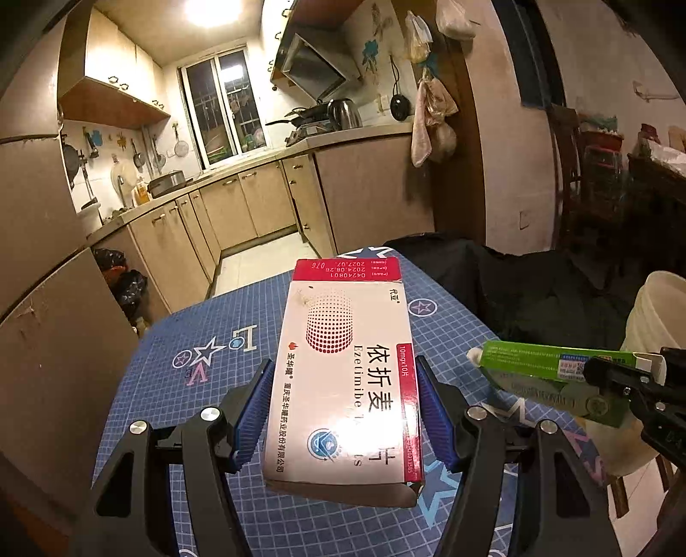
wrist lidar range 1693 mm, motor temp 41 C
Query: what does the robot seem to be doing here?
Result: It seems to be picking up or moving small packages at a table.
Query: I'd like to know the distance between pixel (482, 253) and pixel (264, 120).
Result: 103.4 in.
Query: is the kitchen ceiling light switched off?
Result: No, it's on.
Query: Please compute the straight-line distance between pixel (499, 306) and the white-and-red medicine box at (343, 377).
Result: 32.1 in.
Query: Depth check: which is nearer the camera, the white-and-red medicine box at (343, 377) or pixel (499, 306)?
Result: The white-and-red medicine box at (343, 377).
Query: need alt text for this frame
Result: A gripper holds a printed carton above a blue patterned tabletop in a kitchen.
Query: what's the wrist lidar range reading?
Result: 1693 mm
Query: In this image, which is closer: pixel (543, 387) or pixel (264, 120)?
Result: Pixel (543, 387).
